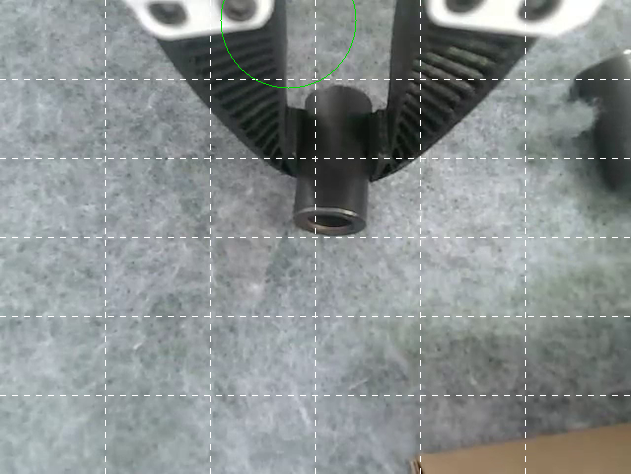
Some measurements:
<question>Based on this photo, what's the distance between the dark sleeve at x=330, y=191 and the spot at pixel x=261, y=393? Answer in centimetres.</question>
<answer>Around 5.9 cm</answer>
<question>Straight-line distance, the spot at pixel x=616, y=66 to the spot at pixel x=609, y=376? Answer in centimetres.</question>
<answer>Around 8.6 cm</answer>
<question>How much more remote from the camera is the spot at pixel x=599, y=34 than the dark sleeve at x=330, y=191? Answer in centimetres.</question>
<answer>Around 2.9 cm</answer>
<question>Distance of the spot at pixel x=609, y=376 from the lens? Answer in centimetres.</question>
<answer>Around 12.3 cm</answer>
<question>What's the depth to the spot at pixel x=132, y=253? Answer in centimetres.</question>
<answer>Around 12.8 cm</answer>
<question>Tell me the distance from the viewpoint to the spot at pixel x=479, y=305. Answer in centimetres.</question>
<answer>Around 12.6 cm</answer>
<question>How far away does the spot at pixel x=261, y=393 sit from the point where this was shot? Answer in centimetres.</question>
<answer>Around 12.2 cm</answer>
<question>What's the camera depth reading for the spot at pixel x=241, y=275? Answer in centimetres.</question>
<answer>Around 12.7 cm</answer>
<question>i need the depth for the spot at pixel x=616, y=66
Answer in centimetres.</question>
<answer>Around 12.4 cm</answer>
